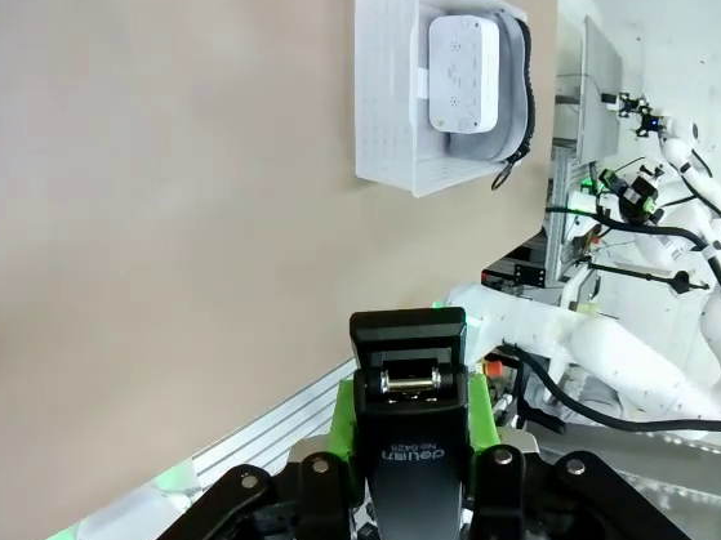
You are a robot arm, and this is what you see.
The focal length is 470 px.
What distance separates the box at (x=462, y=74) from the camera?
roughly 19.1 inches
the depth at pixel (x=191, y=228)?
roughly 12.6 inches
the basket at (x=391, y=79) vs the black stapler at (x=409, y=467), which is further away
the basket
